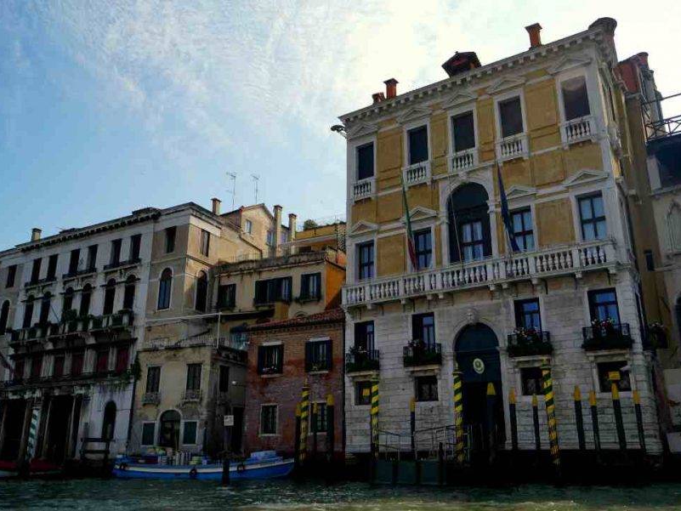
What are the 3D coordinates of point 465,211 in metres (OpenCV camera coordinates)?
(4.79, -1.69, 23.93)

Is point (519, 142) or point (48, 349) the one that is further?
point (48, 349)

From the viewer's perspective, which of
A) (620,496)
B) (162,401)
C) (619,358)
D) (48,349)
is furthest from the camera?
(48,349)

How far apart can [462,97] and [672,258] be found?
9953mm

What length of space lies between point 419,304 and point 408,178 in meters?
5.45

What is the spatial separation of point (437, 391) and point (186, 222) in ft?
65.1

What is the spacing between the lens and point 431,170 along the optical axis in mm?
25010

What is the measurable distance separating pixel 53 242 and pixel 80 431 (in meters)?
13.8

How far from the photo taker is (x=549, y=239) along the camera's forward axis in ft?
70.8

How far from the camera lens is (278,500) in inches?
695

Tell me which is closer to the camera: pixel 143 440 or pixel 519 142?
pixel 519 142

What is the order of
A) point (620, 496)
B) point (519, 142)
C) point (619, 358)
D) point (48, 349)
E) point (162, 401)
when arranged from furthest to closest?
point (48, 349) > point (162, 401) > point (519, 142) > point (619, 358) > point (620, 496)

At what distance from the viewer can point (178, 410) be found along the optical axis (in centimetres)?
2987

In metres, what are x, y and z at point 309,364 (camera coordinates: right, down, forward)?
(-1.26, 4.48, 25.87)

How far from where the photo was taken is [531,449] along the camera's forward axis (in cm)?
1981

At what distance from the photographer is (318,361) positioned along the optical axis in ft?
84.3

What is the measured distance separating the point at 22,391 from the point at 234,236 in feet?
49.8

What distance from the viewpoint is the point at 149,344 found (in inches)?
1305

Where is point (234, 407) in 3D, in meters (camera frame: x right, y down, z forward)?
(-5.16, 7.40, 30.64)

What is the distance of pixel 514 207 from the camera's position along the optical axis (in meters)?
22.6

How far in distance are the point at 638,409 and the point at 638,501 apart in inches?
146

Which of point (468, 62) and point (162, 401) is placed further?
point (162, 401)

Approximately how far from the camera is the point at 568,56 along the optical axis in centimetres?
2255
